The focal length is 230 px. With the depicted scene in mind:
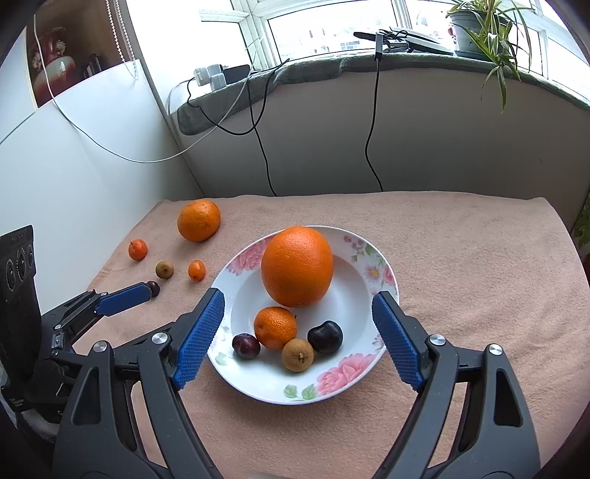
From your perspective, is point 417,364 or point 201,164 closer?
point 417,364

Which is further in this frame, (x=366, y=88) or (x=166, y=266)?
(x=366, y=88)

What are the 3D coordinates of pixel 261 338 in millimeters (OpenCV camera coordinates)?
(-28, 85, 169)

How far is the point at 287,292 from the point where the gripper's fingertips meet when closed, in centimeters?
5.0

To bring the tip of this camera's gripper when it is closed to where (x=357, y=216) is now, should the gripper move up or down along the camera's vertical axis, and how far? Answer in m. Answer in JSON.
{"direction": "up", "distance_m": 0.058}

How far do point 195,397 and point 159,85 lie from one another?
2.186ft

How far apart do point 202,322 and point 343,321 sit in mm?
135

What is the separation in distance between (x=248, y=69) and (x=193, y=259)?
442 millimetres

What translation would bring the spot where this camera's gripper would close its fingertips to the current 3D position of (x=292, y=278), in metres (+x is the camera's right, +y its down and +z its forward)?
(-0.004, -0.002, 0.044)

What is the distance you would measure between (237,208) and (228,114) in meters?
0.225

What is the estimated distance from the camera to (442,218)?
0.790 ft

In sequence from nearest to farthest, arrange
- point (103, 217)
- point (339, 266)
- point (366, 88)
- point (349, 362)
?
point (349, 362), point (339, 266), point (366, 88), point (103, 217)

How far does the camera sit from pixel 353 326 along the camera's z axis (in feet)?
0.571

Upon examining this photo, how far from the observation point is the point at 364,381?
144 millimetres

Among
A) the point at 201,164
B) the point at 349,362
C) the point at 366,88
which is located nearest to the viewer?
the point at 349,362

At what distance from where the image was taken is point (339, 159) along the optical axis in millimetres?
427

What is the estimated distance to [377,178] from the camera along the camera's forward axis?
42.9 centimetres

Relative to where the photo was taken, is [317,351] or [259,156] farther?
[259,156]

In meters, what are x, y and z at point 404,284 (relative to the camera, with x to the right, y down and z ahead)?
(0.104, 0.050, 0.198)

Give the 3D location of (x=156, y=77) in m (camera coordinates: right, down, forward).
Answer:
(-0.371, -0.411, 0.411)

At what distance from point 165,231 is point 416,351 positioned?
44.3 centimetres

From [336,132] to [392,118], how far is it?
0.355 ft

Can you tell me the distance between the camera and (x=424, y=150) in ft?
1.167

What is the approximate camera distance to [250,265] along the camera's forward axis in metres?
0.241

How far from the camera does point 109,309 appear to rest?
0.459 ft

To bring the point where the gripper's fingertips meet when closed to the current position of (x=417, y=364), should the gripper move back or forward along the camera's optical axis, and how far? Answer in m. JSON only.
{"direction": "back", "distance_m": 0.068}

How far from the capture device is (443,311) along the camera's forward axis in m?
0.164
